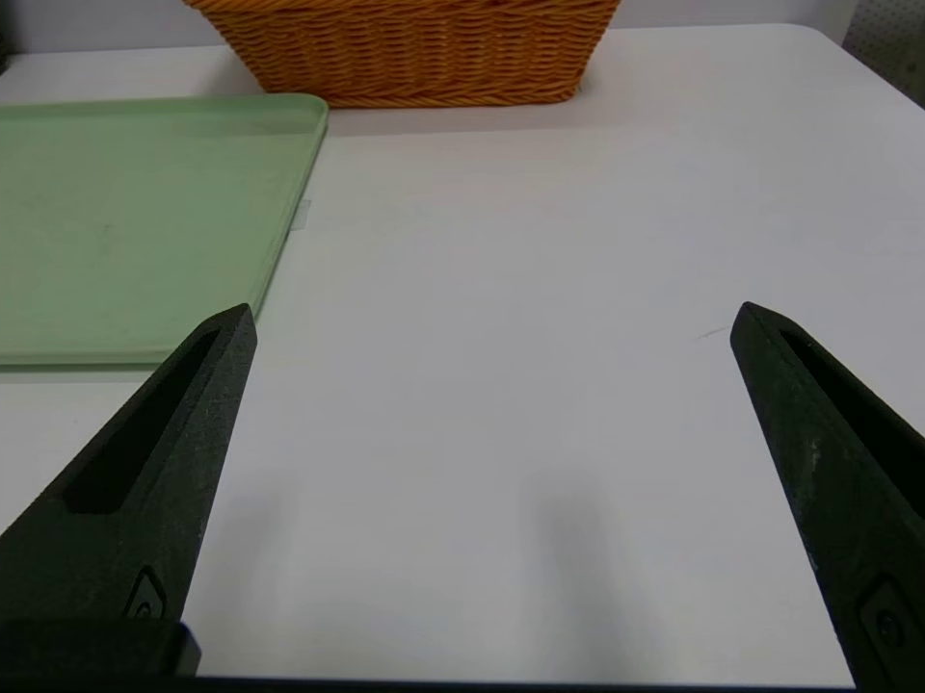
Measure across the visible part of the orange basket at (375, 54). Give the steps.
Physical size ≈ 23.7 cm
Edges: (237, 53), (590, 53)
Size in the image = 590 - 237 = 353 px
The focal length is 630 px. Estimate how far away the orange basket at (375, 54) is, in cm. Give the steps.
Depth = focal length × physical size / size in the image = 630 × 23.7 / 353 = 42.3 cm
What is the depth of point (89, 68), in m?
0.552
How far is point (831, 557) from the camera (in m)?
0.086
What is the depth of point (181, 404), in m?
0.090
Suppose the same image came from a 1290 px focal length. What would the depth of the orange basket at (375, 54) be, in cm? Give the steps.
Depth = focal length × physical size / size in the image = 1290 × 23.7 / 353 = 86.6 cm
